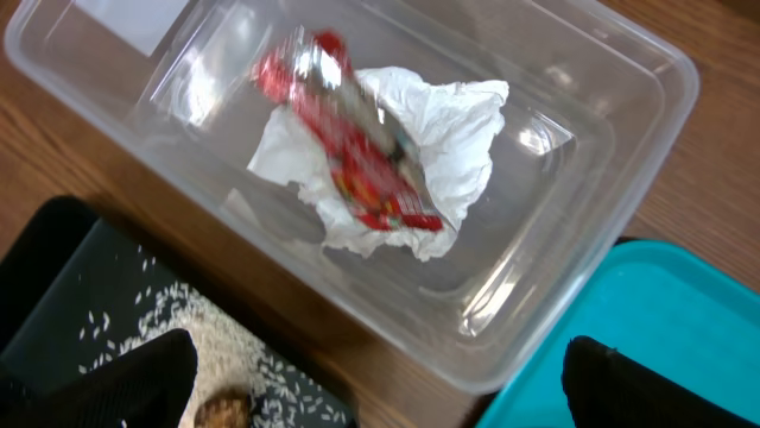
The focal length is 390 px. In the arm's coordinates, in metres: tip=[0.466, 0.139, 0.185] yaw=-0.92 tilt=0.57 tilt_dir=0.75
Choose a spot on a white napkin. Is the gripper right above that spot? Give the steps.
White napkin: at (449, 117)
Going straight down, the gripper lands at: (395, 291)
Error right in the image ≈ 0.037 m
Error up in the image ≈ 0.119 m
Image right, in the arm's axes = (cos(yaw), sin(yaw)) = (cos(-0.92), sin(-0.92)) = (0.606, -0.796)
Image up, in the arm's axes = (-sin(yaw), cos(yaw)) = (0.796, 0.606)
Move = error right · image right + error up · image up = 0.037 · (0.606, -0.796) + 0.119 · (0.796, 0.606) = (0.117, 0.043) m
Target = tip + move = (0.466, 0.139) + (0.117, 0.043) = (0.583, 0.182) m
Distance to move = √(0.117² + 0.043²) = 0.125 m
Lined up (within 0.02 m)? 0.125 ≥ 0.02, so no
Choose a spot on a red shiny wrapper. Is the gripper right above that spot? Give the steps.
Red shiny wrapper: at (384, 202)
Going straight down, the gripper lands at: (395, 291)
Error right in the image ≈ -0.005 m
Error up in the image ≈ 0.056 m
Image right, in the arm's axes = (cos(yaw), sin(yaw)) = (cos(-0.92), sin(-0.92)) = (0.606, -0.796)
Image up, in the arm's axes = (-sin(yaw), cos(yaw)) = (0.796, 0.606)
Move = error right · image right + error up · image up = -0.005 · (0.606, -0.796) + 0.056 · (0.796, 0.606) = (0.042, 0.038) m
Target = tip + move = (0.466, 0.139) + (0.042, 0.038) = (0.508, 0.177) m
Distance to move = √(0.042² + 0.038²) = 0.057 m
Lined up (within 0.02 m)? 0.057 ≥ 0.02, so no
